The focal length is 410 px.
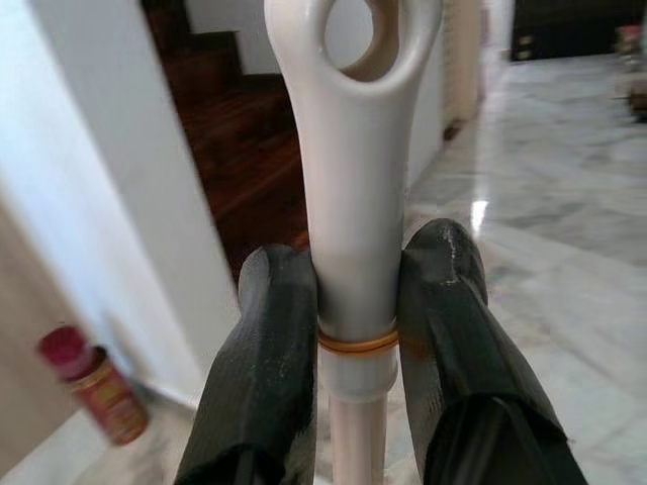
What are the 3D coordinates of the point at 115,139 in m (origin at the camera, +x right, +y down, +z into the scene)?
(-0.301, -0.145, 0.587)

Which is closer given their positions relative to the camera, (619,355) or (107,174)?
(107,174)

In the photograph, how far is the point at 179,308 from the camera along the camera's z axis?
76.3cm

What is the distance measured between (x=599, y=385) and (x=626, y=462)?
16.0 cm

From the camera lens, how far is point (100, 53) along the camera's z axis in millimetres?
545

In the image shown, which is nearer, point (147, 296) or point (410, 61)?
point (410, 61)

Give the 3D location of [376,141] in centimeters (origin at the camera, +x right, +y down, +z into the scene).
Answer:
(0.9, -1.7, 7.1)

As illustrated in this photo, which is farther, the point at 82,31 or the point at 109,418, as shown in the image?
the point at 109,418

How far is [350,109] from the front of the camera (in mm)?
66

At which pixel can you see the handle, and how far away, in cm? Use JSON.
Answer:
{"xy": [355, 183], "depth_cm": 7.5}

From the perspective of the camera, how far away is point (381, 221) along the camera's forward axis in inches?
3.19

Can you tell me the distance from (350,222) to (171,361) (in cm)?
90.6

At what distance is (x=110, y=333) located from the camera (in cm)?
98.7

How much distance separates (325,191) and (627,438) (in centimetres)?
105.6

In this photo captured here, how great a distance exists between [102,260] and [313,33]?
854mm

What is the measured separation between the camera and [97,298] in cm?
90.8

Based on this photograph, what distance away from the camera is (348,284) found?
8.7 centimetres

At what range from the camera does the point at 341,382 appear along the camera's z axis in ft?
0.342
